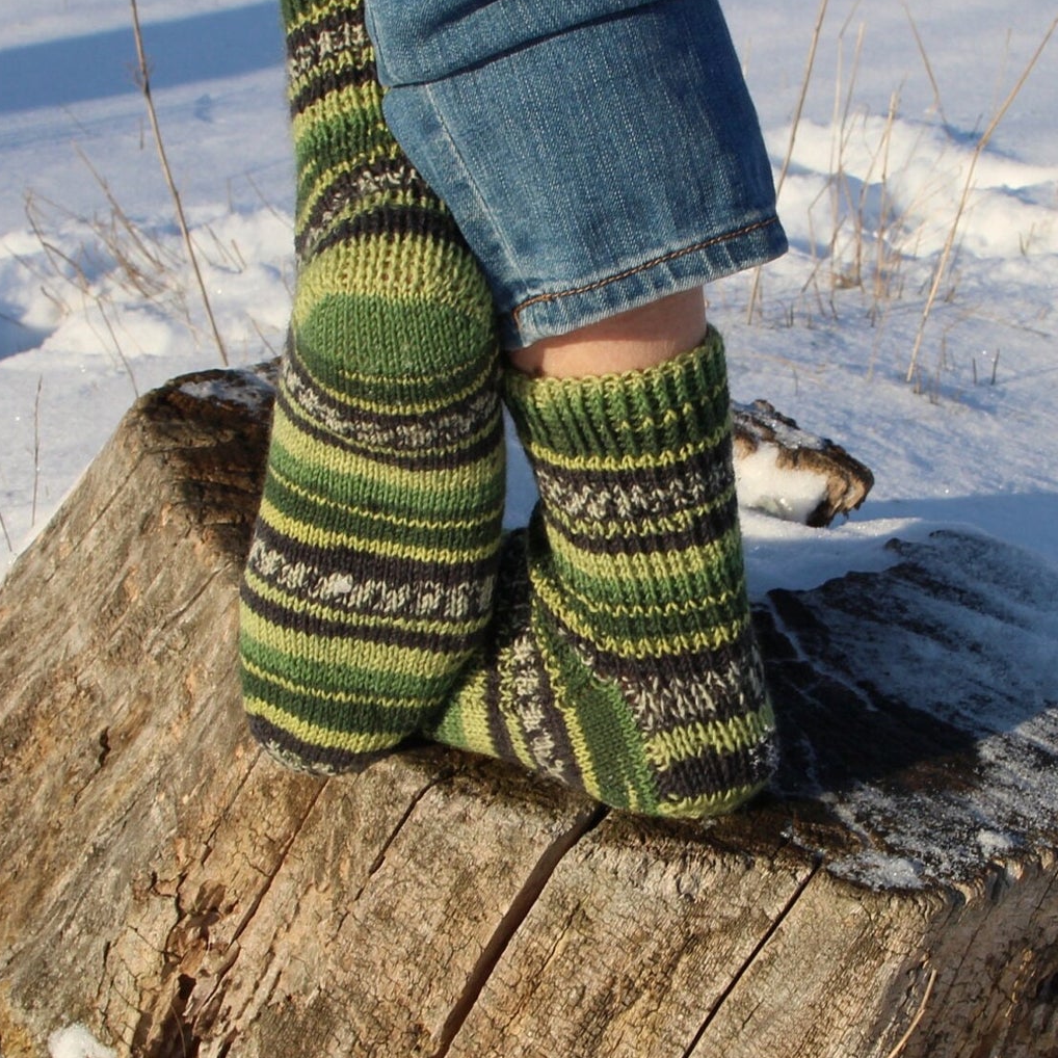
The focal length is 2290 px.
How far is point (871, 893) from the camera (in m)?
0.851
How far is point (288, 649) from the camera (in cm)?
92.3
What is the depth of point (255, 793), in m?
0.961
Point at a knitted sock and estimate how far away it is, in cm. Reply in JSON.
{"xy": [370, 419], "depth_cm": 87.5}
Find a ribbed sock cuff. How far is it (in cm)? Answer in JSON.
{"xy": [626, 406], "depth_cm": 86.4}
